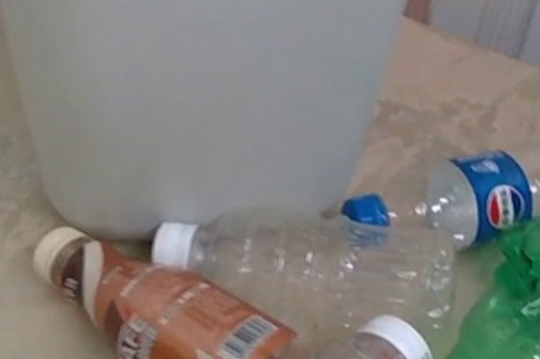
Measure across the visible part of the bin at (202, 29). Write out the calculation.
Physical size ≈ 19.9 cm
Edges: (8, 31), (397, 31)
Size in the image = 397 - 8 = 389 px
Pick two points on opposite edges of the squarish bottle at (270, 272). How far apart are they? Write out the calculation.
Physical size ≈ 15.9 cm
Edges: (154, 259), (450, 293)
Size in the image = √((450 - 154)² + (293 - 259)²) = 298 px
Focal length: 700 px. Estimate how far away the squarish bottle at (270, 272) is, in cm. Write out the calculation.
Depth = focal length · physical size / size in the image = 700 · 15.9 / 298 = 37.3 cm
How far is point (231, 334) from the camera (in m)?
0.314
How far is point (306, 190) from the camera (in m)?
0.420
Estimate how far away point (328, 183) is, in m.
0.426
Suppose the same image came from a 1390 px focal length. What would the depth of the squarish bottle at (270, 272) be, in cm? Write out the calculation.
Depth = focal length · physical size / size in the image = 1390 · 15.9 / 298 = 74.2 cm
